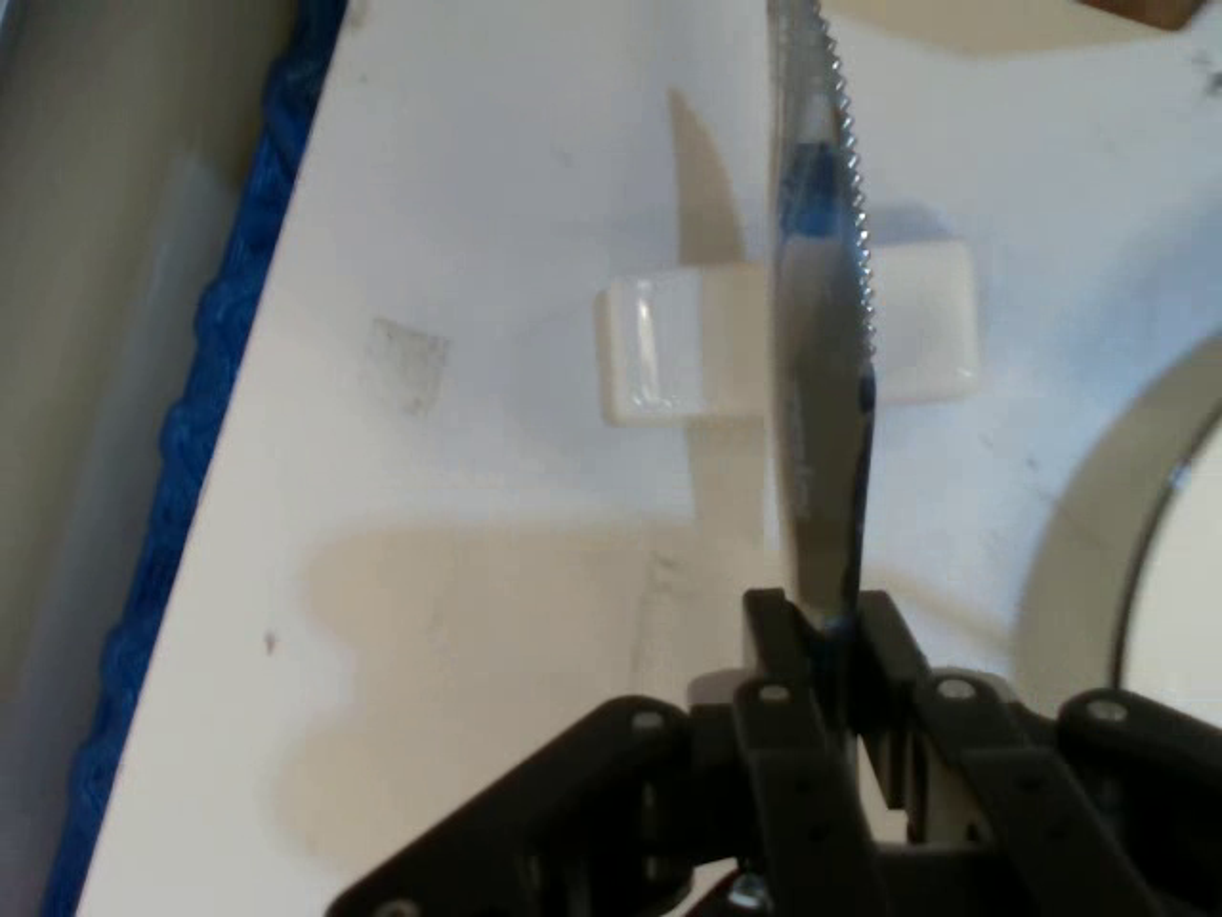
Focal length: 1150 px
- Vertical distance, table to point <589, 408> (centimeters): 0.0
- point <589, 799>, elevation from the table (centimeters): 13.3
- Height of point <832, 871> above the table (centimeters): 15.3
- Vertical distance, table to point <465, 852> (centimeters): 14.6
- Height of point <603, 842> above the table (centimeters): 12.8
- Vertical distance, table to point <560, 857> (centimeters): 13.6
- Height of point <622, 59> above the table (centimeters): 0.0
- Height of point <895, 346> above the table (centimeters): 1.7
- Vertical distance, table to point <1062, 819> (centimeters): 14.3
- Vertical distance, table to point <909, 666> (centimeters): 9.8
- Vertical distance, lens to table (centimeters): 25.3
